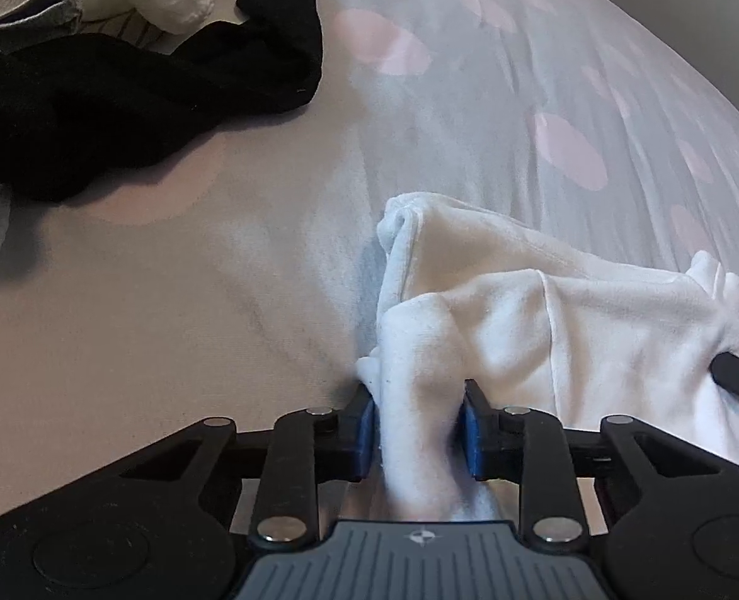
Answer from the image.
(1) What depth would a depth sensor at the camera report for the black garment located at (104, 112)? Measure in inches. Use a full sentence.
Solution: Along the camera's viewing axis, the black garment located at (104, 112) is 5.5 in out.
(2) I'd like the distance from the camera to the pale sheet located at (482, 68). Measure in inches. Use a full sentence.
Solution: Looking through the camera, the pale sheet located at (482, 68) is about 12.3 in away.
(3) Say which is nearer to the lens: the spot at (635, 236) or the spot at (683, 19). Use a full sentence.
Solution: Of the spot at (635, 236) and the spot at (683, 19), the lower depth value goes to the spot at (635, 236).
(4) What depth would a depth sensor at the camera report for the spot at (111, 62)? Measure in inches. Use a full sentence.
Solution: The depth of the spot at (111, 62) is 5.5 in.
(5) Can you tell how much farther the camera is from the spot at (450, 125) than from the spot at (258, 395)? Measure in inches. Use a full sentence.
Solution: The additional distance from the camera to the spot at (450, 125), beyond the spot at (258, 395), is 4.4 in.
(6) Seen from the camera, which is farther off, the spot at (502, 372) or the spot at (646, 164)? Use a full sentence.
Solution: From the camera's viewpoint, the farther of the spot at (502, 372) and the spot at (646, 164) is the spot at (646, 164).
